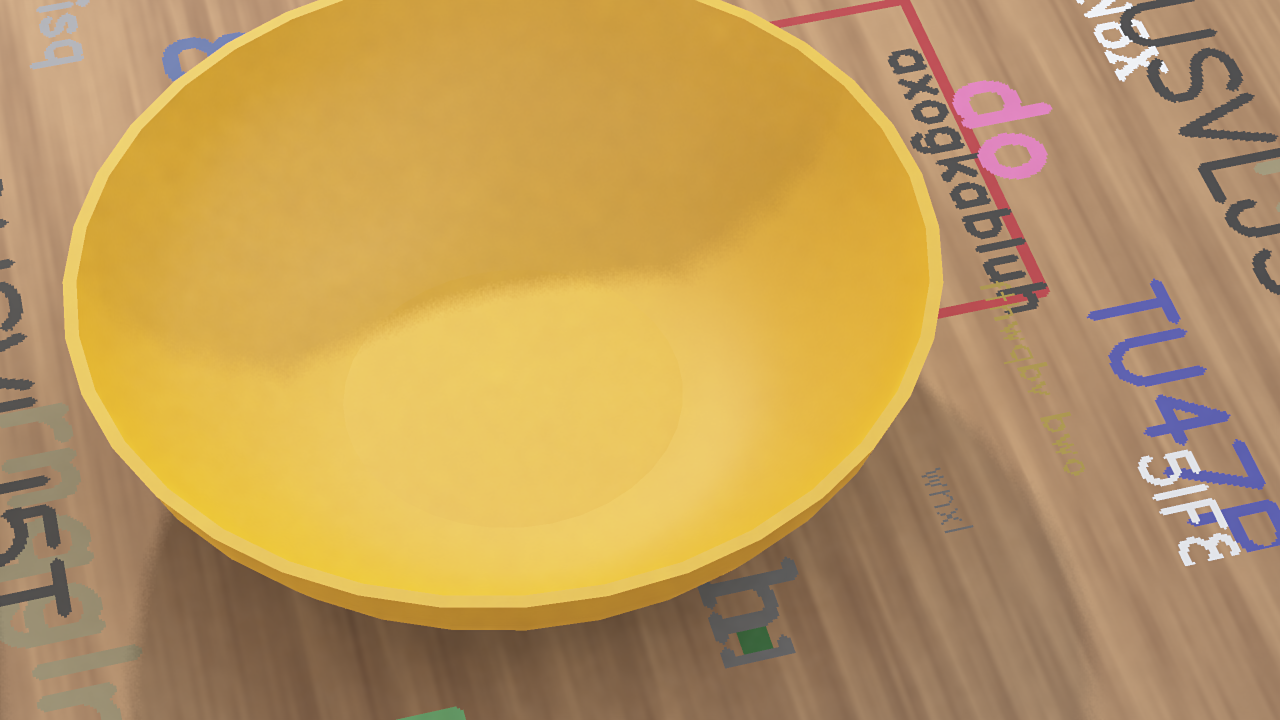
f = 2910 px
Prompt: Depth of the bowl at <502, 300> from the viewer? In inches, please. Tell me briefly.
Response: The estimated depth of the bowl at <502, 300> from the camera is 27.4in.

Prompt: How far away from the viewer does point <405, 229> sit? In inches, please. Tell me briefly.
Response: The distance between the lens and point <405, 229> is 27.9in.

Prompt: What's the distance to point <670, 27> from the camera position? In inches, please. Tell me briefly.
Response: From the lens, point <670, 27> is about 27.7in away.

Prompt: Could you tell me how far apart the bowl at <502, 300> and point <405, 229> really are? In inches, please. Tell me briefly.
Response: A string stretched from the bowl at <502, 300> to point <405, 229> would measure 1.2in.

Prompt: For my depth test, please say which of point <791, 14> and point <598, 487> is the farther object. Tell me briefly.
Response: Of point <791, 14> and point <598, 487>, the camera is farther from point <791, 14>.

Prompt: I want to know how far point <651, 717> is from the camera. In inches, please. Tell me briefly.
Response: Point <651, 717> has a depth from the camera of 24.5in.

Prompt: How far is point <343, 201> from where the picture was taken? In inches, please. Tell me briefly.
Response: The depth of point <343, 201> is 27.8in.

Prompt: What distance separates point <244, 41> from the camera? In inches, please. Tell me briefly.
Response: The depth of point <244, 41> is 27.1in.

